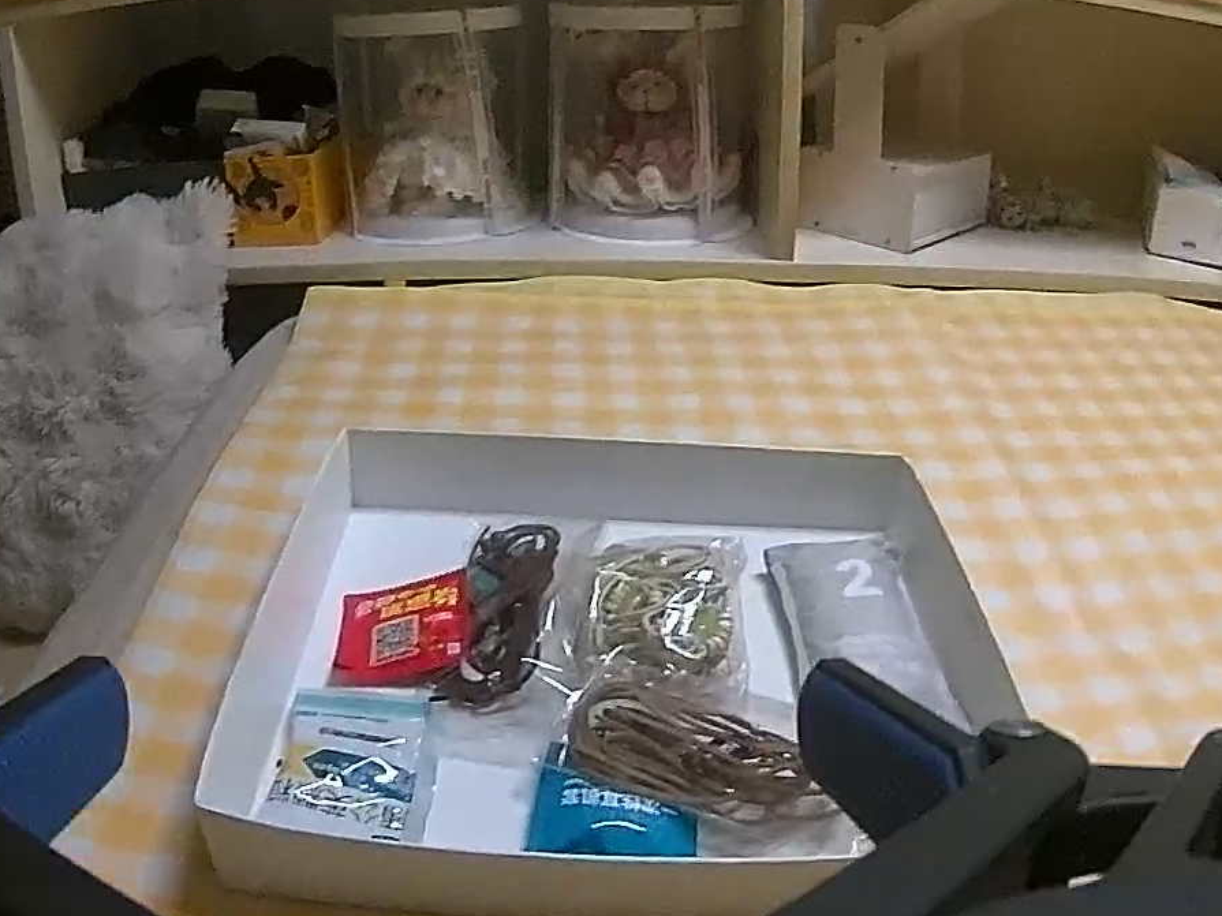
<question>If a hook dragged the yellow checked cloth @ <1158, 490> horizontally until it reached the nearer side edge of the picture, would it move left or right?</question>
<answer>Right</answer>
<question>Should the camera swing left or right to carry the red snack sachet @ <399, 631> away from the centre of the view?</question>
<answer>Right</answer>
